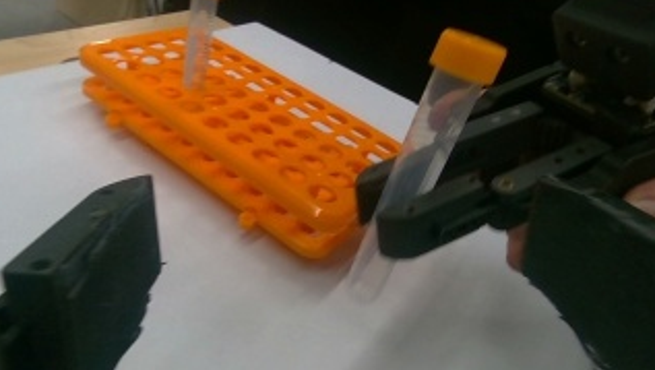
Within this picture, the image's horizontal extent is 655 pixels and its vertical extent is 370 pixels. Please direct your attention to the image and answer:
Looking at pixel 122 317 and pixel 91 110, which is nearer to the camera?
pixel 122 317

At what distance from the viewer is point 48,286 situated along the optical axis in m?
0.063

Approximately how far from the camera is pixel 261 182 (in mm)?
271

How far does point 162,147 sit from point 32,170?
0.084m

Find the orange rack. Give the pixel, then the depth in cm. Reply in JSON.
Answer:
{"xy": [240, 135], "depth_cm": 29.5}

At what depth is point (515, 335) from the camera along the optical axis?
29.3cm

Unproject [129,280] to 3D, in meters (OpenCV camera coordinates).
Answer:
(-0.038, 0.018, 0.084)

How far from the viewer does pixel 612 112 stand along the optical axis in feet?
0.590

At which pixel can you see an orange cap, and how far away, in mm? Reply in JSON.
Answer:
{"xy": [468, 58], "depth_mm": 131}

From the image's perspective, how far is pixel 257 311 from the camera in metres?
0.249

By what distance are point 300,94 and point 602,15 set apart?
22.8 centimetres

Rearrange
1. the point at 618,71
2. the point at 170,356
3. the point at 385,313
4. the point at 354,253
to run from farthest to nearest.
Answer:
the point at 354,253 → the point at 385,313 → the point at 170,356 → the point at 618,71

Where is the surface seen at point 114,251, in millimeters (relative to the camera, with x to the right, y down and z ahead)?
(-38, 12, 78)

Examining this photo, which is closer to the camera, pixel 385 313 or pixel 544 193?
pixel 544 193

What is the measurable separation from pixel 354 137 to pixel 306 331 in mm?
149

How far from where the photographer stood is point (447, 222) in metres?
0.168

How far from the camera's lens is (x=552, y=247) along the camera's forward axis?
0.088 metres

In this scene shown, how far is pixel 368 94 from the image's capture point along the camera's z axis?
1.694 feet

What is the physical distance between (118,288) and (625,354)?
0.086 metres
